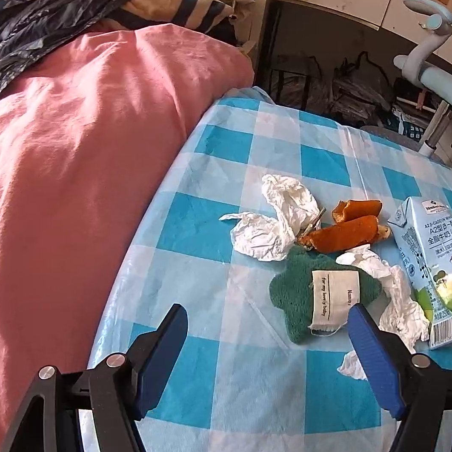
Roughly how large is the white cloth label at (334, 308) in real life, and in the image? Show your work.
Physical size: about 4.0 cm
Endpoints: (333, 333), (336, 270)
Apparent size = sqrt((336 - 333)^2 + (333 - 270)^2) = 63 px
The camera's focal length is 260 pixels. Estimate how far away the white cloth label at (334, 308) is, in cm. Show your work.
Depth = focal length * physical size / apparent size = 260 * 4.0 / 63 = 16.5 cm
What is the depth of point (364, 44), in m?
1.077
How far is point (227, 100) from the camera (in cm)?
31.9
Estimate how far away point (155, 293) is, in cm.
15.7
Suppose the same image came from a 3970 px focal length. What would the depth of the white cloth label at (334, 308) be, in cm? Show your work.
Depth = focal length * physical size / apparent size = 3970 * 4.0 / 63 = 252.1 cm
